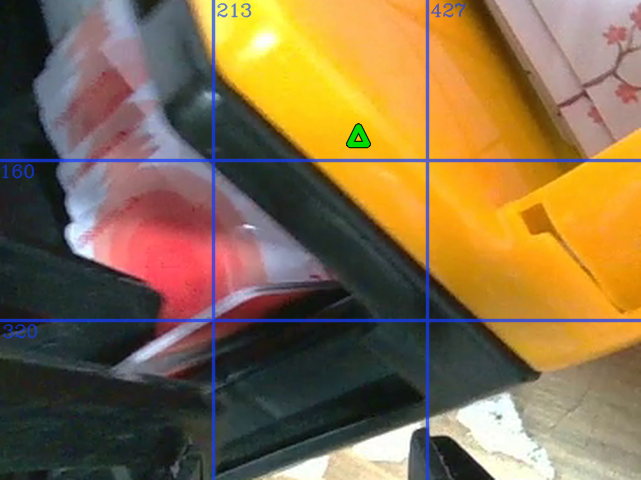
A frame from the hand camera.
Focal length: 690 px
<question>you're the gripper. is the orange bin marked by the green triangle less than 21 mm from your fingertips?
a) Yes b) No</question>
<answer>b) No</answer>
